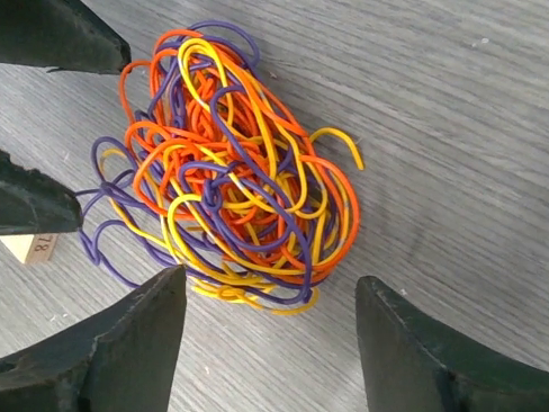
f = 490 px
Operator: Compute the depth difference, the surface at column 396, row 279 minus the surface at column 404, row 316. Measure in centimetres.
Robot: 5.9 cm
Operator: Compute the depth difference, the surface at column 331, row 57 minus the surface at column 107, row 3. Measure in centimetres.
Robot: -5.7 cm
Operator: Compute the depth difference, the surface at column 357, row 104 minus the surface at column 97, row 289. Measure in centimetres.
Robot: -6.4 cm
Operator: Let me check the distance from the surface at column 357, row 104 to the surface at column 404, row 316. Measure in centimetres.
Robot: 8.9 cm
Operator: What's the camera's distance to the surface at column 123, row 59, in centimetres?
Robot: 18.7 cm
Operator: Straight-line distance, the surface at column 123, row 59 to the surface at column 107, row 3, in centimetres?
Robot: 6.2 cm
